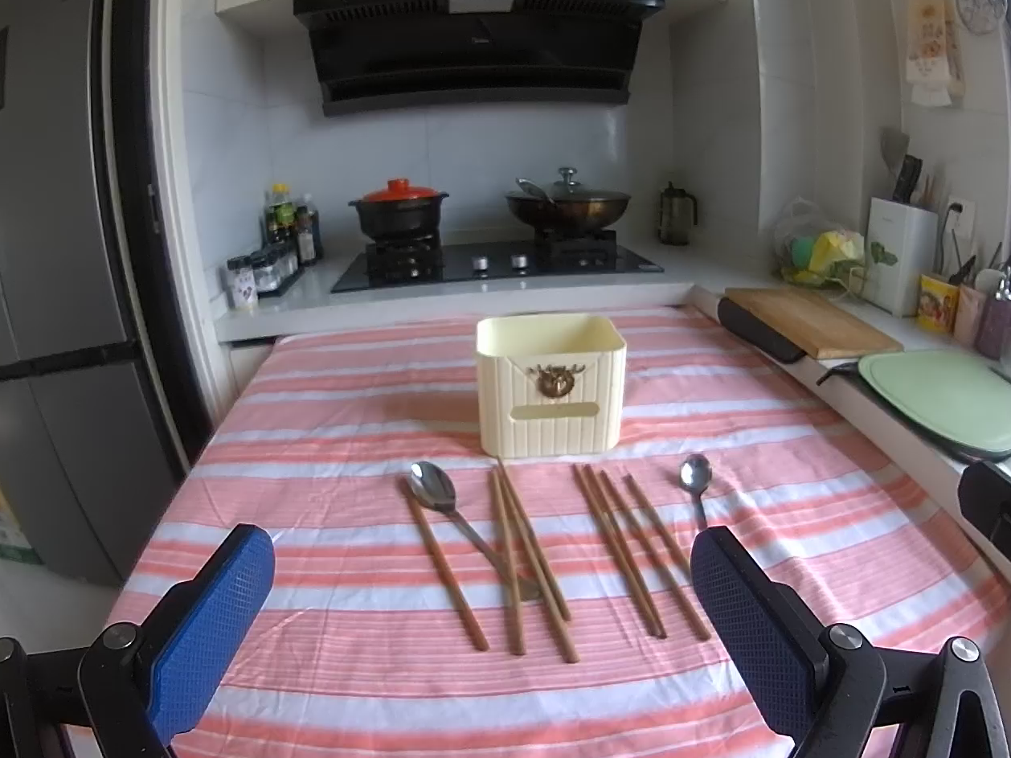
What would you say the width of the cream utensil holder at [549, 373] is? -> That'd be about 15 cm.
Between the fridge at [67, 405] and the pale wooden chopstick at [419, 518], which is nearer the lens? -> Looks like the pale wooden chopstick.
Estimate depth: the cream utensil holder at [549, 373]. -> 50 cm.
